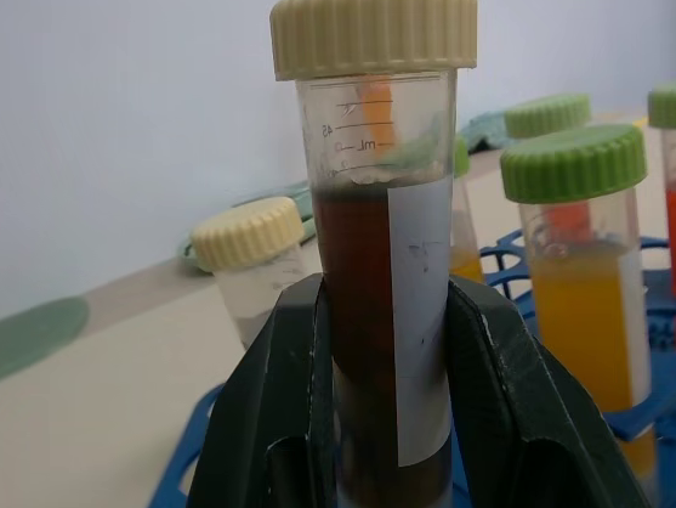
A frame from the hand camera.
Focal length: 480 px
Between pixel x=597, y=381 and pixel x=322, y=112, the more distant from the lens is pixel x=597, y=381.
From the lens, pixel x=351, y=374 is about 86 mm away.
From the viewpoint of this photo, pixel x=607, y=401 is 129 mm away.
